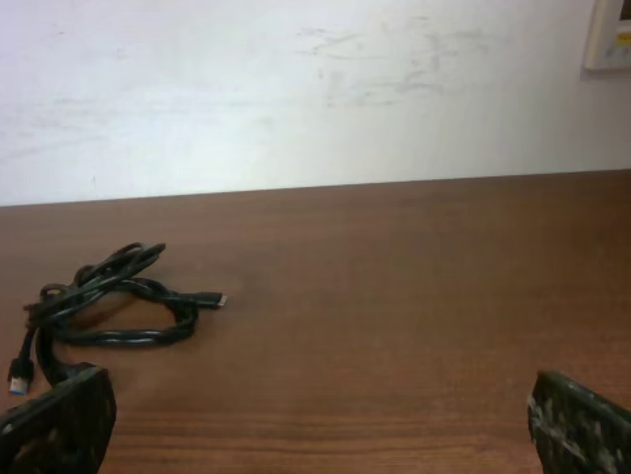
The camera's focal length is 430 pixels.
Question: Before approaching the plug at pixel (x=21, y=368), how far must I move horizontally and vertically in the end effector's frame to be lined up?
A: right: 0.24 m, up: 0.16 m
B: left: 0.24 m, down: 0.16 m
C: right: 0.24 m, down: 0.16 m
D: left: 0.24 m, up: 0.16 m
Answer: B

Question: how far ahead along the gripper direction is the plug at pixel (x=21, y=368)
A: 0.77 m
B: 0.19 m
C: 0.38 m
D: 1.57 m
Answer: B

